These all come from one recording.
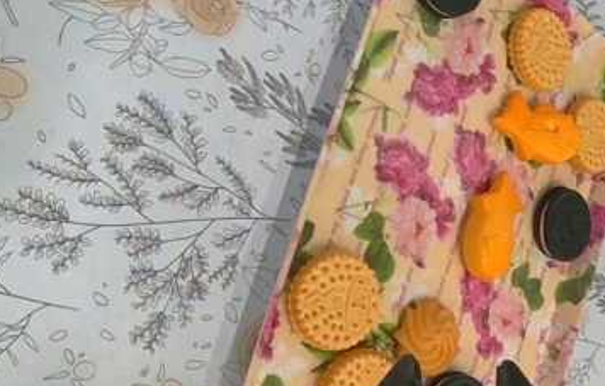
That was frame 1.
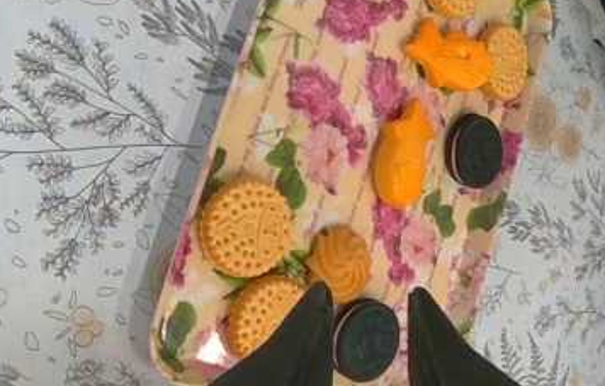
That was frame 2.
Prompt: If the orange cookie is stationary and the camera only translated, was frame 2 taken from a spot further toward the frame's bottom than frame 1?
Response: yes

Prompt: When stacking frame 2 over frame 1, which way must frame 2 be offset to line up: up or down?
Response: down

